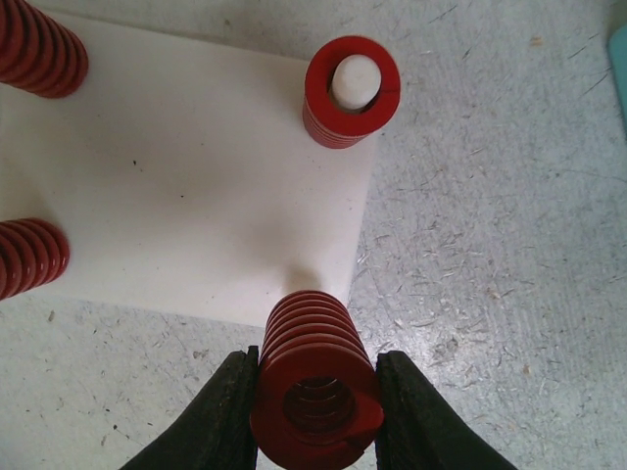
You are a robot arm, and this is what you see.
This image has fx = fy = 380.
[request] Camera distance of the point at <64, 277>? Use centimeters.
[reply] 16.8 cm
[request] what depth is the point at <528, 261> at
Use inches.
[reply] 7.7 in
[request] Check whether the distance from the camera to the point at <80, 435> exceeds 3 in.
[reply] yes
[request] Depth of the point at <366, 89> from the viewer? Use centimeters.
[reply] 11.0 cm
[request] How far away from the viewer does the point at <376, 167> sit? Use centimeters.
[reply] 18.4 cm
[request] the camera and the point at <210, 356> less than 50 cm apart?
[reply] yes
